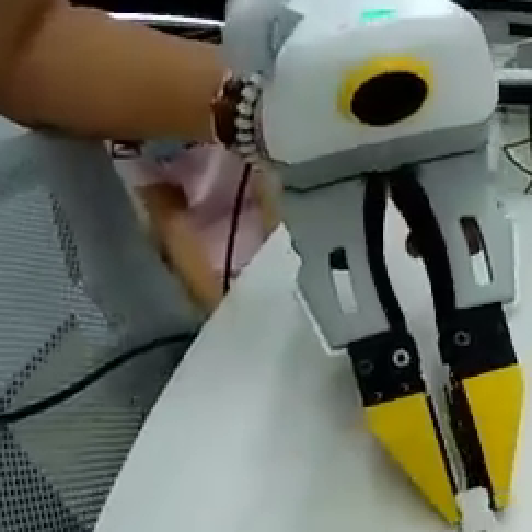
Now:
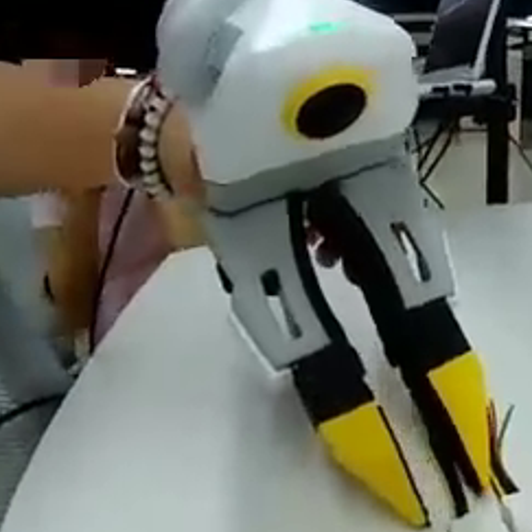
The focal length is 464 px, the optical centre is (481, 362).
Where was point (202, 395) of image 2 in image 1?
hidden
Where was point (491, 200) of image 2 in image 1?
out of view
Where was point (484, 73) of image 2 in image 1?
out of view
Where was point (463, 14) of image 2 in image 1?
out of view
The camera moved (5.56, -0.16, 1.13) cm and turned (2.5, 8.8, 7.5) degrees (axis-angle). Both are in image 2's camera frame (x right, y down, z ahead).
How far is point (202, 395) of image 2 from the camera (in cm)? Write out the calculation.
In image 1: hidden, so can't triangulate
Depth by eye: about 22.2 cm
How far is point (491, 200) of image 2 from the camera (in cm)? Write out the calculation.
In image 1: out of view, so can't triangulate
Depth by eye: about 71.2 cm
